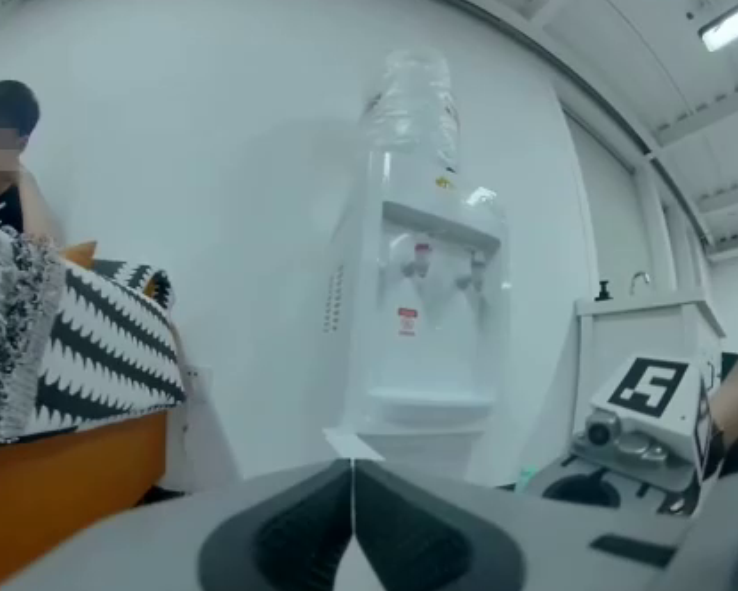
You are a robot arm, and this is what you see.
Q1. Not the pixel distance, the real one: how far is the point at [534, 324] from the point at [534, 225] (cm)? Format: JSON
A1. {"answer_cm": 41}

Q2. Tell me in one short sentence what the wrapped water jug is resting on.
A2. The wrapped water jug is on top of the white water dispenser.

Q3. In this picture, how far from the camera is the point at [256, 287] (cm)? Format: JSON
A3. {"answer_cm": 64}

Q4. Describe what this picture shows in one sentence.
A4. A gripper's view of a white-walled room shows a white water dispenser, a patterned cover over orange furniture on the left, and a device with a black-and-white marker on the right.

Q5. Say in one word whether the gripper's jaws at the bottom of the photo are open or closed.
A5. Closed

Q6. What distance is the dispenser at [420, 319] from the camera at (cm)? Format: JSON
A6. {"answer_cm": 43}

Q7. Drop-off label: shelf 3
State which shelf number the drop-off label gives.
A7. The label gives shelf 3.

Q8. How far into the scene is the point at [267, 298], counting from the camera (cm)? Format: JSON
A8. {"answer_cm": 64}

